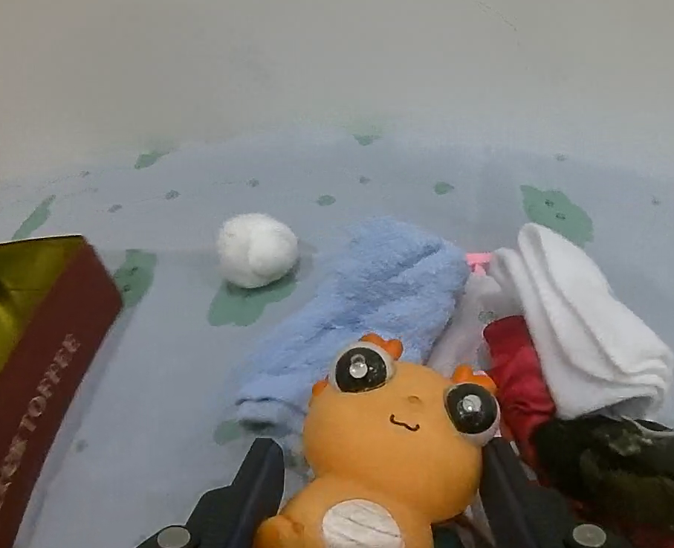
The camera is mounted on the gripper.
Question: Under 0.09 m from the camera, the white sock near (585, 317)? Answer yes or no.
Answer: No.

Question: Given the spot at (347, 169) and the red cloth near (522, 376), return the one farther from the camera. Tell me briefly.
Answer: The spot at (347, 169) is more distant.

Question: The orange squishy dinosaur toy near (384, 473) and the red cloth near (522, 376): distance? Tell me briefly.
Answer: Straight line: 0.080 m.

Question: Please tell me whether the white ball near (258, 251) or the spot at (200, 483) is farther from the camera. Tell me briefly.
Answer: It would be the white ball near (258, 251).

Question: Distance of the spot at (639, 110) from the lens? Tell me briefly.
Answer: Estimated at 0.249 m.

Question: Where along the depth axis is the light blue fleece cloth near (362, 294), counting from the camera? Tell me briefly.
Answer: Its depth is about 0.184 m.

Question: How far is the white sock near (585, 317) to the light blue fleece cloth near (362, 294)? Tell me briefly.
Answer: Roughly 0.086 m in a straight line.

